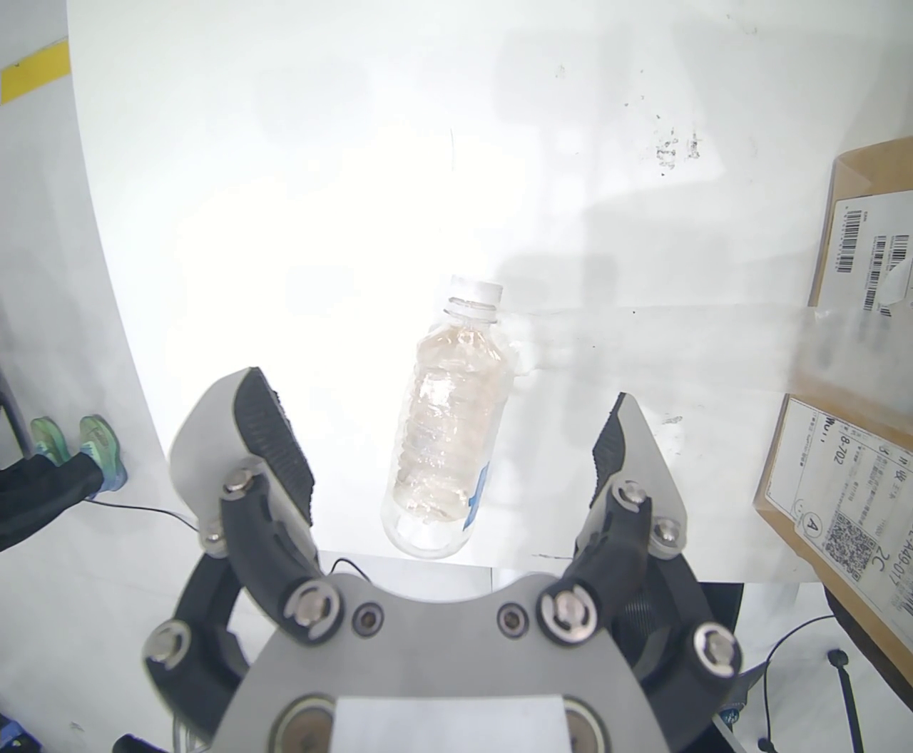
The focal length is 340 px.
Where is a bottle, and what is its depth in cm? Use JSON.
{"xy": [432, 508], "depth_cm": 21.3}
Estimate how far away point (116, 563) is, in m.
1.351
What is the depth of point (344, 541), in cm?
31.8
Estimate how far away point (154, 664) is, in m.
0.056
